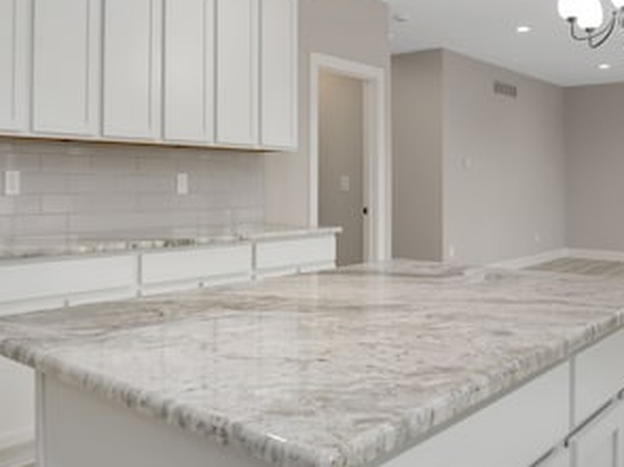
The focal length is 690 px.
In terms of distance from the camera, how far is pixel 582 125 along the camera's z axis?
10598mm

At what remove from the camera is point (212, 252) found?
349cm

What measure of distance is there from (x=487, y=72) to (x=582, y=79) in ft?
7.06

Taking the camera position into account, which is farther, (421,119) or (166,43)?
(421,119)

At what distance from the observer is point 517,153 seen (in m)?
9.29

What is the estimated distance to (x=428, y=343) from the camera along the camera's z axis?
4.16 feet

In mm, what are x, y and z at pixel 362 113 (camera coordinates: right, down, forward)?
(447, -1100, 6223)

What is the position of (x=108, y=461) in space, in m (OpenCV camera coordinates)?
(-0.34, 0.37, 1.13)

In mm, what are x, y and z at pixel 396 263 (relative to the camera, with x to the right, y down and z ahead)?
(297, 102, 2495)

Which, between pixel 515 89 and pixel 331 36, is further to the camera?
pixel 515 89

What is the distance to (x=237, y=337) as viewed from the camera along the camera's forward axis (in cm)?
129

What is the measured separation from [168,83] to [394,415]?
120 inches

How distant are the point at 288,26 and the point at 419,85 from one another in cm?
355

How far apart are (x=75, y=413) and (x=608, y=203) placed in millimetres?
10454

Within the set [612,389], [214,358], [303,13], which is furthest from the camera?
[303,13]

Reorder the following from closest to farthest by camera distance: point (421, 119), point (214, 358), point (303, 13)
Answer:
point (214, 358) < point (303, 13) < point (421, 119)

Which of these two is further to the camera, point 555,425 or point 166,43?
point 166,43

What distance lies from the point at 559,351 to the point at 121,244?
218 centimetres

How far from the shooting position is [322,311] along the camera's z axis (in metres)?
1.56

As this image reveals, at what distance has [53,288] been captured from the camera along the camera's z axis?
281 cm

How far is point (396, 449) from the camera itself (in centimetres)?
93

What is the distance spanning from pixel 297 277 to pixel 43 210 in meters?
1.87

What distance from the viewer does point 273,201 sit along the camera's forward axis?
4718 millimetres
